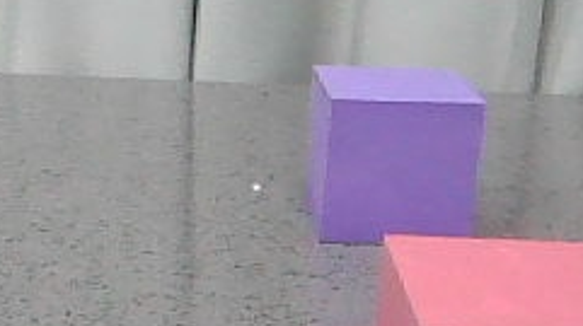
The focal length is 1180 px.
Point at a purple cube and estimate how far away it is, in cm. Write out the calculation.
Position in the image: (395, 129)
Edge pixels: (313, 153), (477, 158)
Span in pixels = √((477 − 313)² + (158 − 153)²) = 164 px
True span ≈ 6.4 cm
Depth = focal length × true span / span in pixels = 1180 × 6.4 / 164 = 46.0 cm
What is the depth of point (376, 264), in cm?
45.5
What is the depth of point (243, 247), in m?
0.47
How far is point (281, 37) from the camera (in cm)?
73.5
